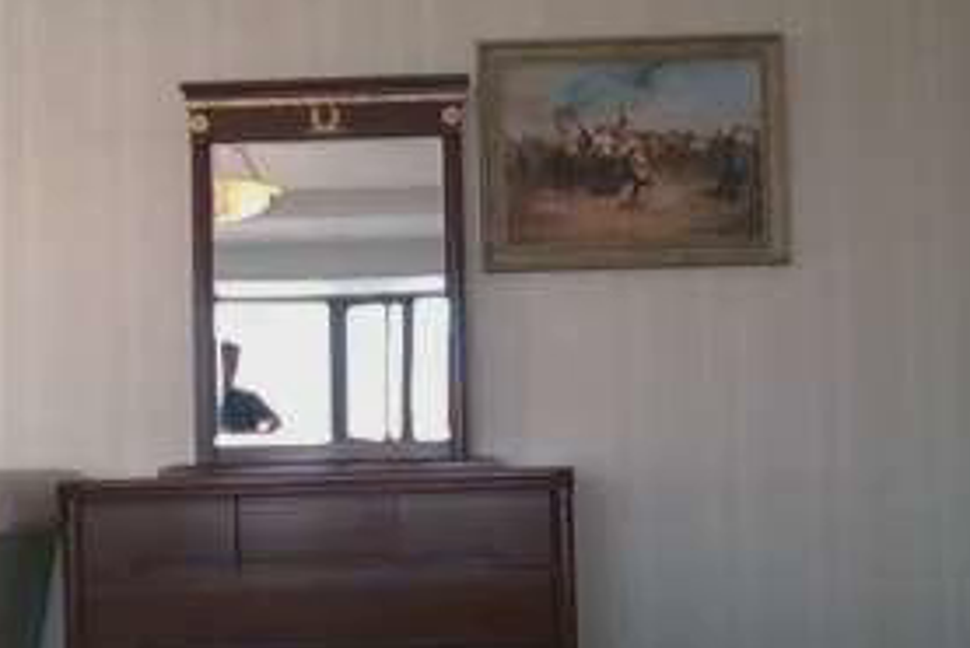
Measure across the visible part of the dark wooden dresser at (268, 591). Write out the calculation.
Actual span ≈ 111.9 cm
Edge pixels: (69, 603), (572, 574)
Span in the image = √((572 - 69)² + (603 - 574)²) = 504 px
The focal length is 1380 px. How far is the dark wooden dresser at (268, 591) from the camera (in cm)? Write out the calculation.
Depth = focal length × actual span / span in the image = 1380 × 111.9 / 504 = 306.4 cm
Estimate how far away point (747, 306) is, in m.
3.574
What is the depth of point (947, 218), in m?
3.588
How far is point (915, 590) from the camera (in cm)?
354.9
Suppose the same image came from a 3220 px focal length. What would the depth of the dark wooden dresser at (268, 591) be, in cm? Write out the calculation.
Depth = focal length × actual span / span in the image = 3220 × 111.9 / 504 = 714.9 cm
